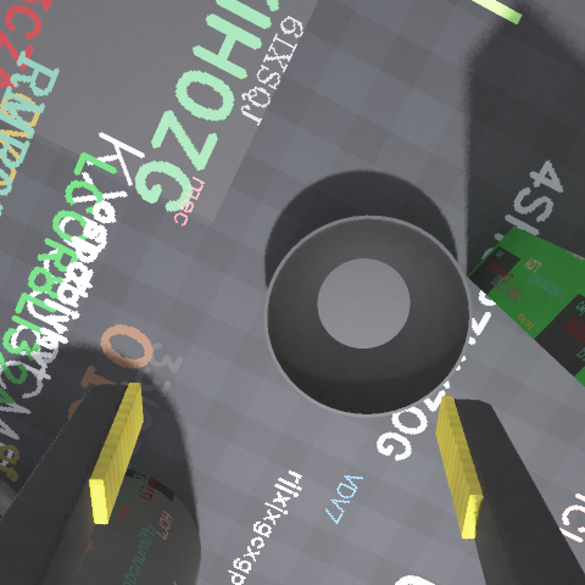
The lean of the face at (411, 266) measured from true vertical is 51°.
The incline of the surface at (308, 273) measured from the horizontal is 41°.
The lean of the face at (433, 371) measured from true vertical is 27°.
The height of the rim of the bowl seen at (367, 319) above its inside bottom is 2.7 cm.
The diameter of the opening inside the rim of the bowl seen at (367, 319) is 8.0 cm.
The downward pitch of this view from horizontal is 77°.
